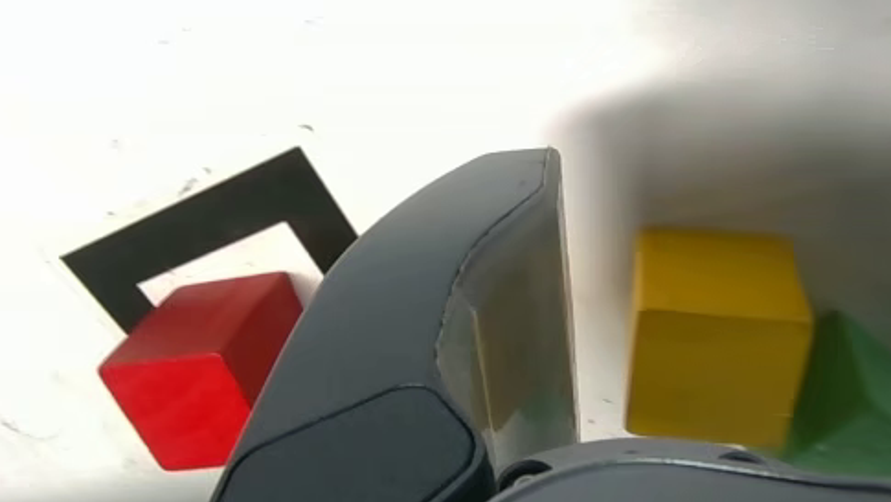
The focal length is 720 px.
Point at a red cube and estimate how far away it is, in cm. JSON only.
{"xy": [184, 377], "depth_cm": 19.1}
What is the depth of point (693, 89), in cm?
18.1
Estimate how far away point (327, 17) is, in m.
0.182
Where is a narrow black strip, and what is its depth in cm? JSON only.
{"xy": [283, 190], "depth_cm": 20.7}
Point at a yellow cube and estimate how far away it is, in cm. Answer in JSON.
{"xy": [719, 309], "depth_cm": 16.7}
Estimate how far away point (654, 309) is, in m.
0.167
